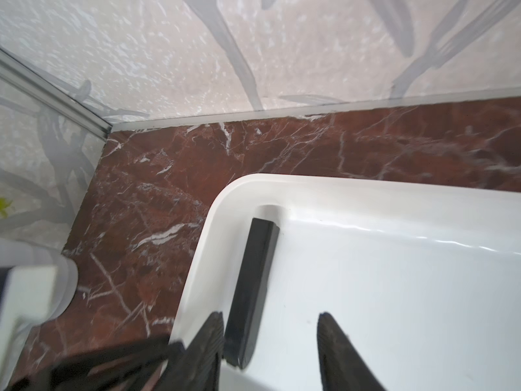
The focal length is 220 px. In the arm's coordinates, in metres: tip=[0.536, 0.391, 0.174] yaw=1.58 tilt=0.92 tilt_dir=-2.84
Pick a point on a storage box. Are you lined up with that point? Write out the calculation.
Storage box: pixel (199, 253)
Spot straight below the gripper: (321, 308)
Gap right in the picture ≈ -0.109 m
Gap up in the picture ≈ 0.047 m
Picture right, in the arm's axes = (cos(yaw), sin(yaw)) = (cos(1.58), sin(1.58)) = (-0.009, 1.000)
Picture up, in the arm's axes = (-sin(yaw), cos(yaw)) = (-1.000, -0.009)
Move = gap right · picture right + gap up · picture up = -0.109 · (-0.009, 1.000) + 0.047 · (-1.000, -0.009) = (-0.046, -0.109) m
New position = tip + move = (0.536, 0.391) + (-0.046, -0.109) = (0.490, 0.282) m
Length of the move = √((-0.046)² + (-0.109)²) = 0.118 m
Lined up (within 0.02 m)? 0.118 ≥ 0.02, so no
